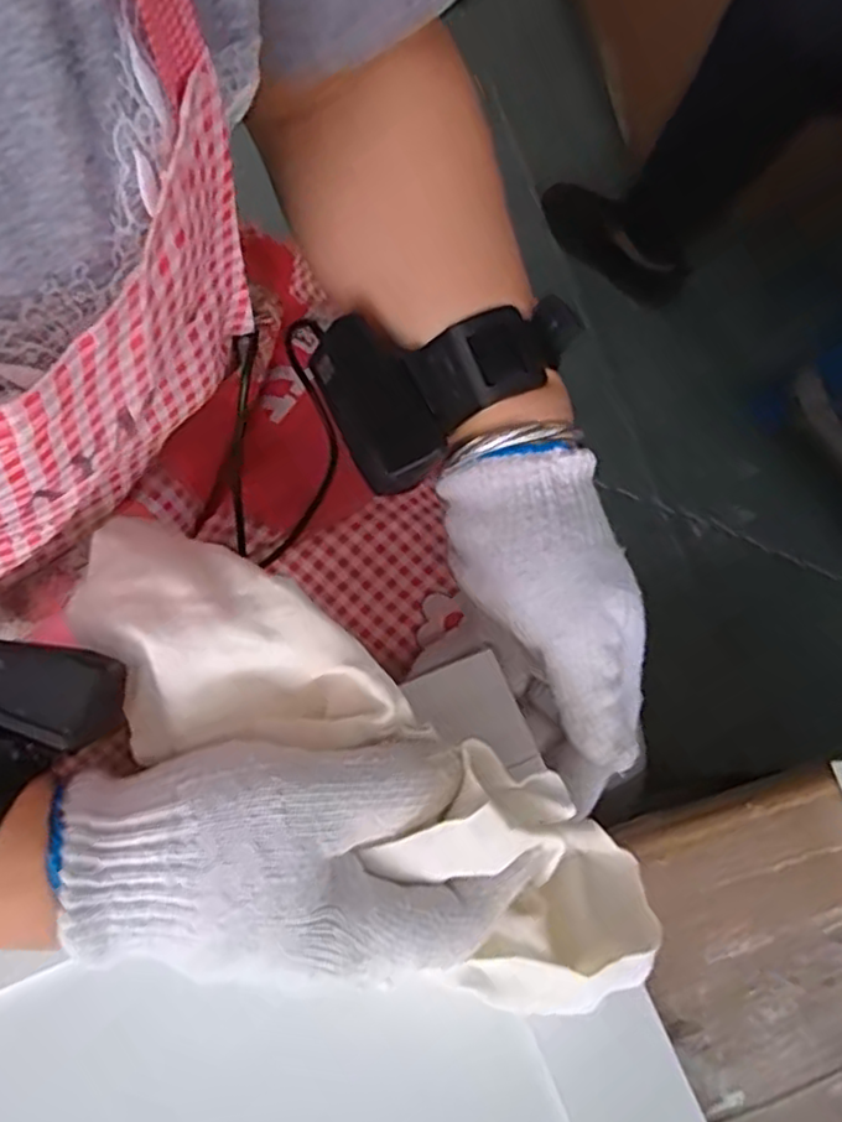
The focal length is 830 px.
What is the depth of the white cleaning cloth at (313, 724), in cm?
27.7
